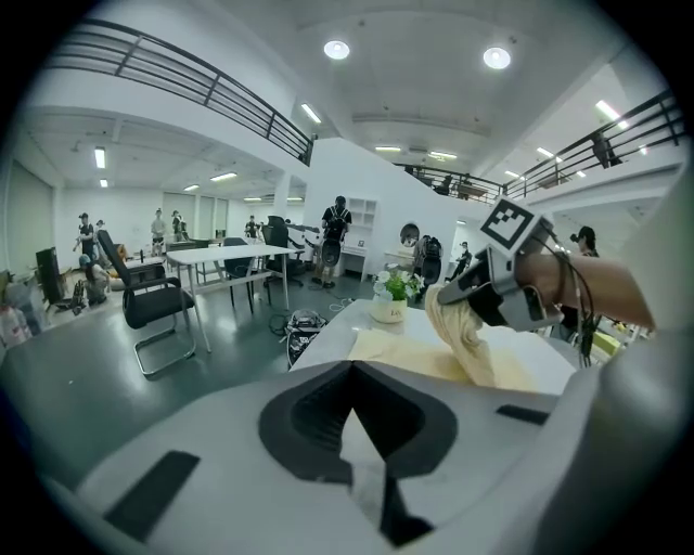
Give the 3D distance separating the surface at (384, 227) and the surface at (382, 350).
3.84 meters
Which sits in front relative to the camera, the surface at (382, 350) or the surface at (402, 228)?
the surface at (382, 350)
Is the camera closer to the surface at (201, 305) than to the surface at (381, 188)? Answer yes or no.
yes
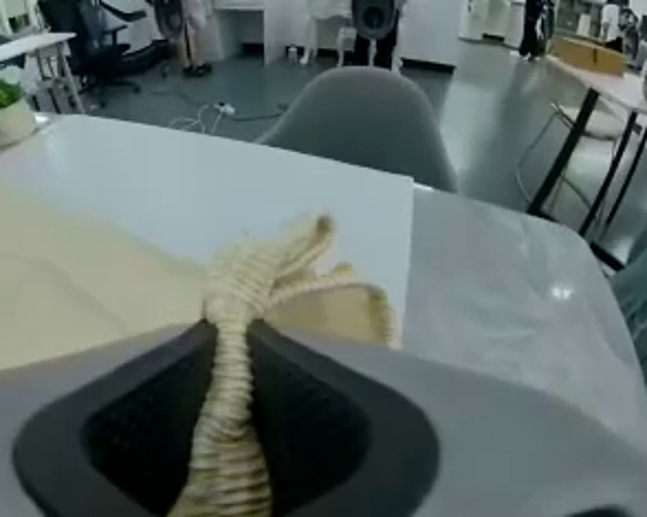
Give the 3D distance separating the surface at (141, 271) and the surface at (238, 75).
3.10 meters
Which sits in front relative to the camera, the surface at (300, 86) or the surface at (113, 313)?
the surface at (113, 313)
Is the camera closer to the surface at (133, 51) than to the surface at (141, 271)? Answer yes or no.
no
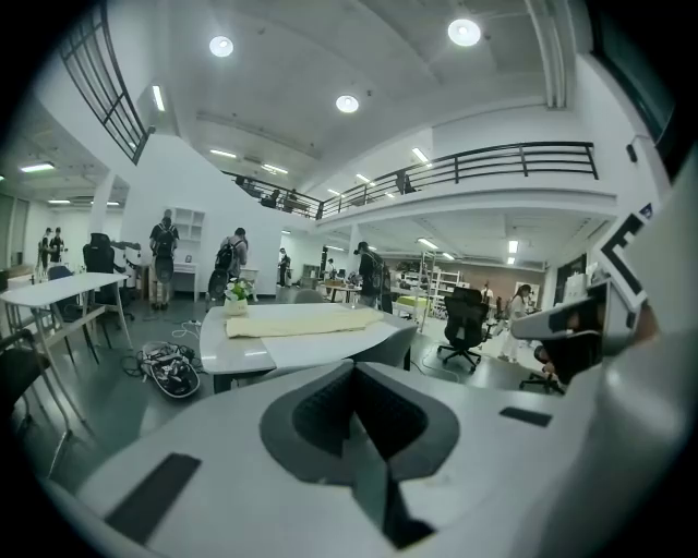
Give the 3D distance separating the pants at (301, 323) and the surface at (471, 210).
3.18 meters
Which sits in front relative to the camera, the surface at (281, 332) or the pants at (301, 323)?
the surface at (281, 332)
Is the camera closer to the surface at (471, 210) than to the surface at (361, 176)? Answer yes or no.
yes
